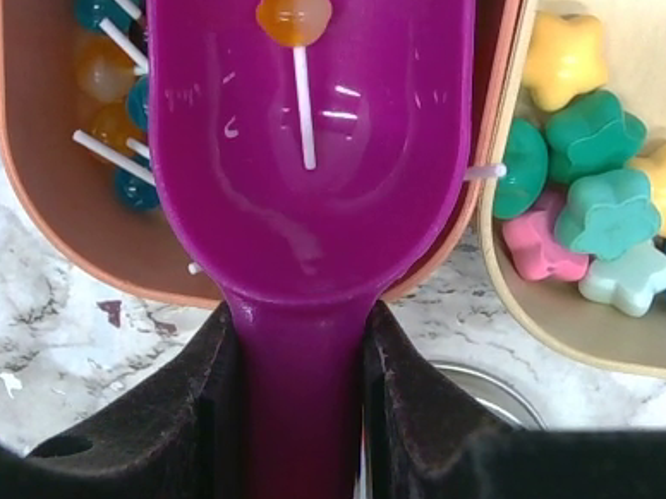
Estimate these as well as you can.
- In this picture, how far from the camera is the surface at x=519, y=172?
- 6.0 inches
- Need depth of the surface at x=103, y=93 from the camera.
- 6.4 inches
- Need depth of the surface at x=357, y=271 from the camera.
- 4.8 inches
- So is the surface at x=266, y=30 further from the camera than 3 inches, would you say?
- yes
